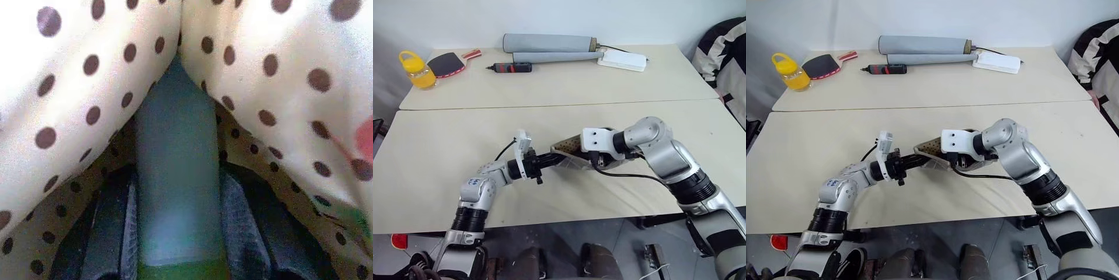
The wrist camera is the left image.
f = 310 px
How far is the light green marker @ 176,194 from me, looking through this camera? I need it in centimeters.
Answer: About 8.4 cm
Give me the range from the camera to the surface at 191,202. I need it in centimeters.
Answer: About 8.5 cm
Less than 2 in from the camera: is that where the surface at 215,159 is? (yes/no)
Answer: No
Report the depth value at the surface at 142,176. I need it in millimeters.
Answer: About 86 mm
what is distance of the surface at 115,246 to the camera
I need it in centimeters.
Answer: About 6.1 cm
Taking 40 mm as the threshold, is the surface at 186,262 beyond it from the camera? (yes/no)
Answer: Yes
